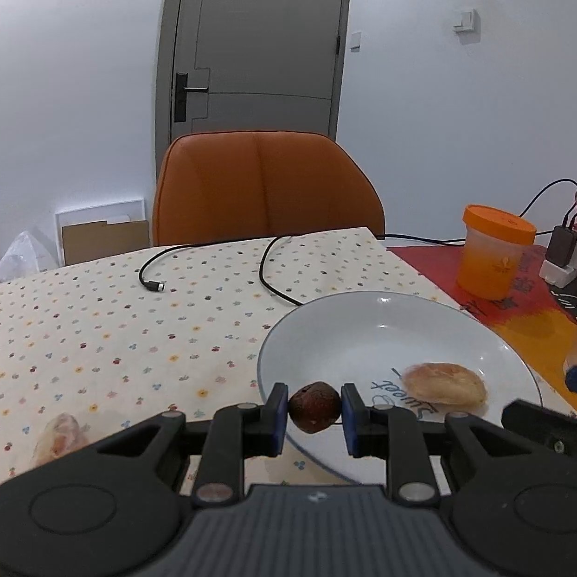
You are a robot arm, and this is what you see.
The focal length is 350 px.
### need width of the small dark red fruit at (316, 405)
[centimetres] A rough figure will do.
approx. 2 centimetres

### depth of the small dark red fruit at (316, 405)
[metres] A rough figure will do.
approx. 0.13 metres

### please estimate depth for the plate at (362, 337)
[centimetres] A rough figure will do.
approx. 30 centimetres

